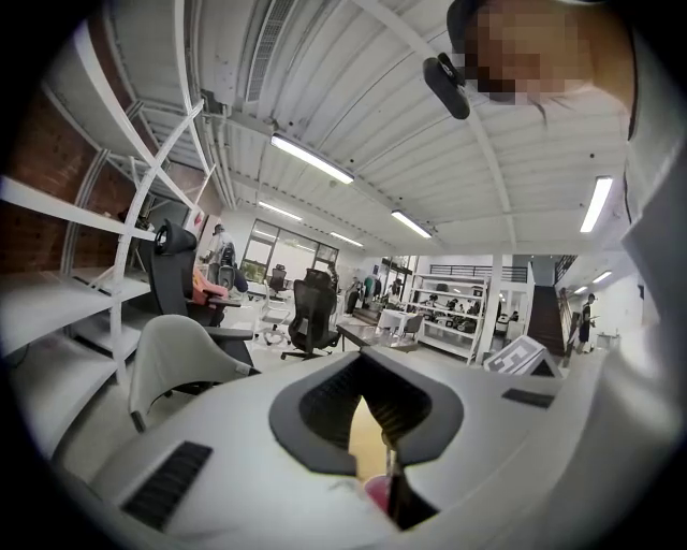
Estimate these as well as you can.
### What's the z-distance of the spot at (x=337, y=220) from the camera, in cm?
about 427.0 cm

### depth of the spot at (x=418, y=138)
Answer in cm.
about 143.4 cm

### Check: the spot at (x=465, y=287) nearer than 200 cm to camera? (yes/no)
no

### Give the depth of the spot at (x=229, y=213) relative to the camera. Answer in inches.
about 146.6 in

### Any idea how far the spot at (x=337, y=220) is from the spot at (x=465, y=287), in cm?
about 358.0 cm

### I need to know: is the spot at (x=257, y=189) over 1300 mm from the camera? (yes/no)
yes

